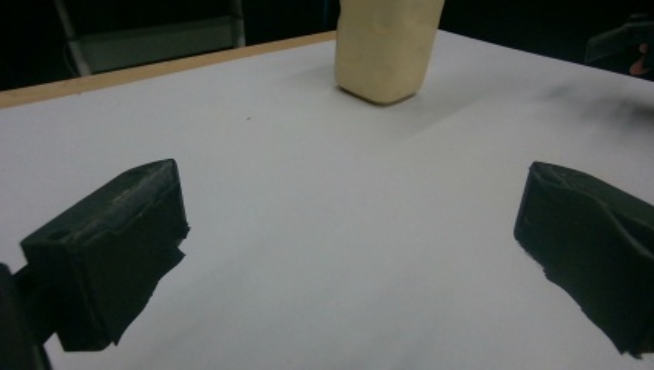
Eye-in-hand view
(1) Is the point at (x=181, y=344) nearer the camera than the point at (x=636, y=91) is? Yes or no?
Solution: Yes
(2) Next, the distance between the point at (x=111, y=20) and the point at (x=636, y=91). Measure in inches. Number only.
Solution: 72
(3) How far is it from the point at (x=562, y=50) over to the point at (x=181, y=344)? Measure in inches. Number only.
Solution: 28
